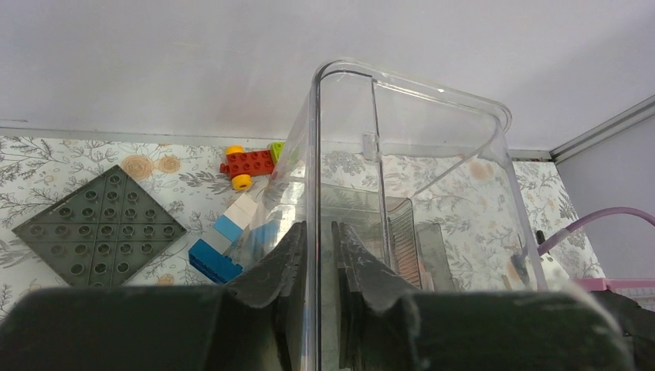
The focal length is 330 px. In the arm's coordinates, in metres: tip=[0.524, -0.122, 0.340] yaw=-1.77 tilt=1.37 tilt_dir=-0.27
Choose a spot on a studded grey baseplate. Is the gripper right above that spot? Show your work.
Studded grey baseplate: at (105, 229)
Spot straight below the gripper: (239, 315)
Error right in the image ≈ -0.171 m
Error up in the image ≈ 0.089 m
Image right, in the arm's axes = (cos(yaw), sin(yaw)) = (cos(-1.77), sin(-1.77)) = (-0.198, -0.980)
Image up, in the arm's axes = (-sin(yaw), cos(yaw)) = (0.980, -0.198)
Move = error right × image right + error up × image up = -0.171 × (-0.198, -0.980) + 0.089 × (0.980, -0.198) = (0.121, 0.150) m
New position = tip + move = (0.524, -0.122) + (0.121, 0.150) = (0.645, 0.028) m
Distance to move = √(0.121² + 0.150²) = 0.193 m
Lined up (within 0.02 m)? 0.193 ≥ 0.02, so no
